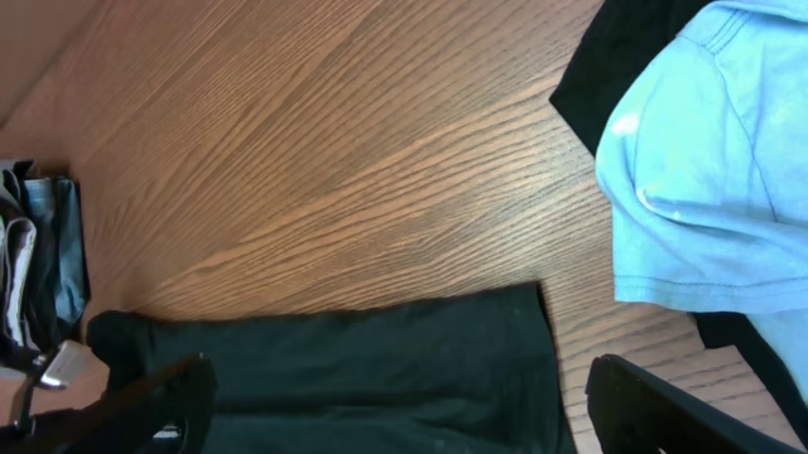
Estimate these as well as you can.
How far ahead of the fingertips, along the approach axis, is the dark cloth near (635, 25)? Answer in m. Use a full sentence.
Along where the gripper points, the separation between its tips and the dark cloth near (635, 25) is 0.202 m.
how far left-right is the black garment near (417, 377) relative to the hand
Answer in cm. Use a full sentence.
The left/right displacement of the black garment near (417, 377) relative to the tool tip is 1.2 cm to the right.
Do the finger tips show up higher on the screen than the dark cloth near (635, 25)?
No.
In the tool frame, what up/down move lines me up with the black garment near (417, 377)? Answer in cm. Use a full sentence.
The up/down move of the end effector in its own frame that lines it up with the black garment near (417, 377) is 17.9 cm down.
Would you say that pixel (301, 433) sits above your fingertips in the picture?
No.
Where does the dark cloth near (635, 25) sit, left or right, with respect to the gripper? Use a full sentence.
In this image, the dark cloth near (635, 25) sits on the gripper's right.
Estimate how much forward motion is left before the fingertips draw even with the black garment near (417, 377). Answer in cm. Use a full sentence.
In the pointing direction, the distance still to close between the jaws and the black garment near (417, 377) is 17.9 cm.
